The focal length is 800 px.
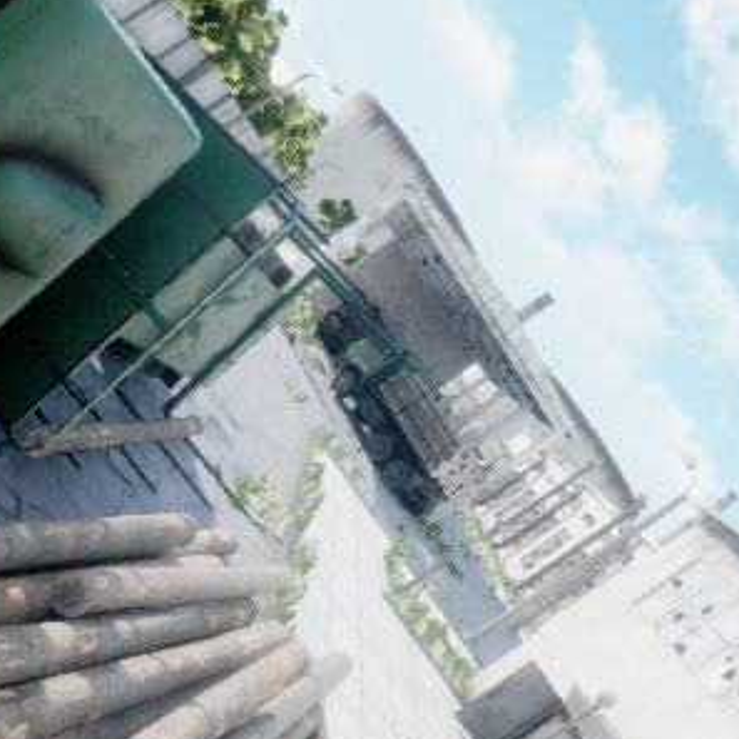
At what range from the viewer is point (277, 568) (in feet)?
34.2

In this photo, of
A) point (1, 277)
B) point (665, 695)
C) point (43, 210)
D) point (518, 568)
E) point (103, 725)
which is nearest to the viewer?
point (103, 725)

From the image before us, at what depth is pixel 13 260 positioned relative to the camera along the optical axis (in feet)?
20.4

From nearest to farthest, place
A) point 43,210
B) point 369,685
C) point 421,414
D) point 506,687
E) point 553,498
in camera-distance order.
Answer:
point 43,210 < point 369,685 < point 506,687 < point 421,414 < point 553,498

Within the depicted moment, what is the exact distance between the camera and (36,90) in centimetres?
568

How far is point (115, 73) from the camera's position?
5.94 m

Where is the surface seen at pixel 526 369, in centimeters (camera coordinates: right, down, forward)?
(742, 2, 3636)

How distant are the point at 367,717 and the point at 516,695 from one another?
6.39 meters

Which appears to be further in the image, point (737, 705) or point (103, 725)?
point (737, 705)

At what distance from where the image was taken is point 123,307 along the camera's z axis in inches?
296

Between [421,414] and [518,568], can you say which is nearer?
[421,414]

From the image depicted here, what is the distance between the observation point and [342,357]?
37.5m

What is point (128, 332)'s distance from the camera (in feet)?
37.1

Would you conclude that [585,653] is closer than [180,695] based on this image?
No

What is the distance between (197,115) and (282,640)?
5441 millimetres

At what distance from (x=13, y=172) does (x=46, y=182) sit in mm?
231

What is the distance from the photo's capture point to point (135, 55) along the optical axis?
5.99m

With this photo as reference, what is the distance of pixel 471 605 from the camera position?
34.1m

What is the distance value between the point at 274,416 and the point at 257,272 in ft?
30.2

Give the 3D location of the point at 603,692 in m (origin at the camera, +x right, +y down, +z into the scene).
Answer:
(3.75, 5.13, 12.25)

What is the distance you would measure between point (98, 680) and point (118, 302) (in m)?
3.50

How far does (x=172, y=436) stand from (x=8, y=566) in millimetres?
6271

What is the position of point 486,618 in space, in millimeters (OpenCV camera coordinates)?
(5576, 11543, 36375)
